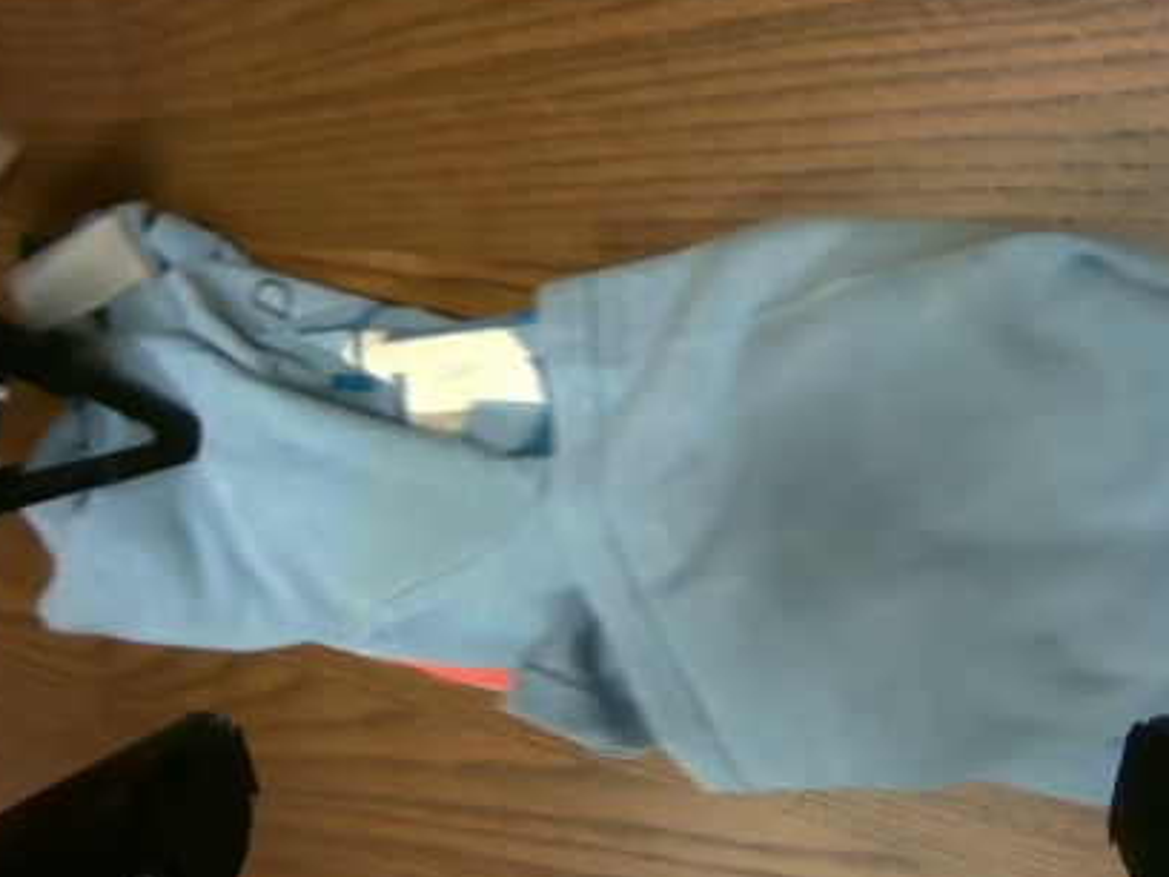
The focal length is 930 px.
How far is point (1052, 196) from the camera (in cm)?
24.8
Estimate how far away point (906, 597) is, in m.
0.259
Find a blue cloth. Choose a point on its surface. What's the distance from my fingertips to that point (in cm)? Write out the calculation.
Where the fingertips would meet: at (680, 764), depth ~ 9.5 cm
Blue cloth: at (941, 517), depth ~ 25.2 cm
Forward = object depth - fingertip depth = 25.2 - 9.5 = 15.7 cm
Right of the fingertips ~ 7.1 cm
Down from the fingertips ~ -0.9 cm
Total distance = sqrt(forward**2 + right**2 + down**2) = sqrt(15.7**2 + 7.1**2 + (-0.9)**2) = 17.3 cm
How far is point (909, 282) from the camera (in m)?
0.246
